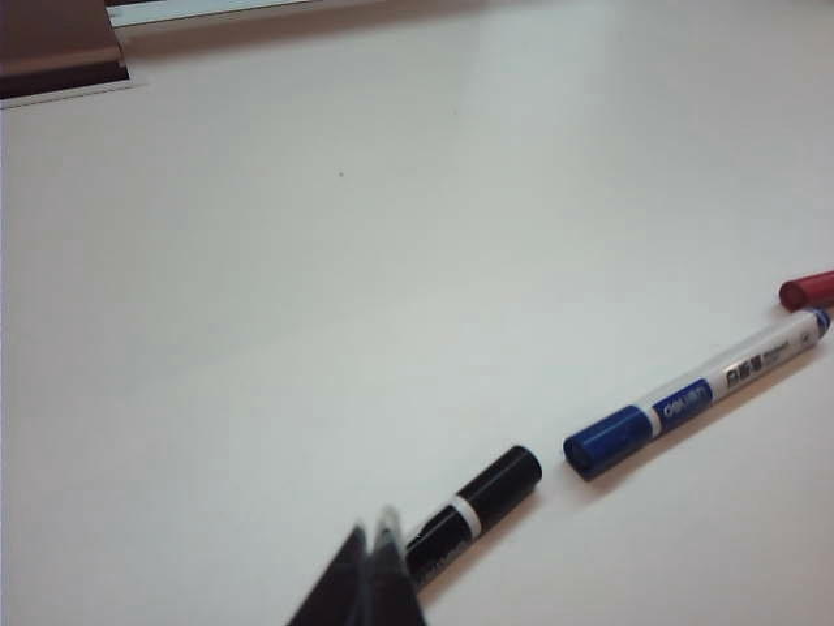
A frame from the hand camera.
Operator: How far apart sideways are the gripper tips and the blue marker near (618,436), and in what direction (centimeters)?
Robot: Right: 7.8 centimeters.
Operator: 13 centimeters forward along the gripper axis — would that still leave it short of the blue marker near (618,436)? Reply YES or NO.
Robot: NO.
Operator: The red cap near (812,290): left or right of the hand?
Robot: Right.
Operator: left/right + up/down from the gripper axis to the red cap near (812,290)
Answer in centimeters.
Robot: Right: 18.7 centimeters, then down: 4.5 centimeters.
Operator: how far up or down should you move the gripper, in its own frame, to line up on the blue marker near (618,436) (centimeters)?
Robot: Down: 6.5 centimeters.
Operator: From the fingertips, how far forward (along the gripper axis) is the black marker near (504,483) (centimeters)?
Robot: 8.7 centimeters.
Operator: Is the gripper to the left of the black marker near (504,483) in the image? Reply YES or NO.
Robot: YES.
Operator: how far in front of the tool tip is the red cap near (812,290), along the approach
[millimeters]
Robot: 186 millimeters.
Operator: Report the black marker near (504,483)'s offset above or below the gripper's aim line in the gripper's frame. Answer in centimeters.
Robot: Down: 7.1 centimeters.
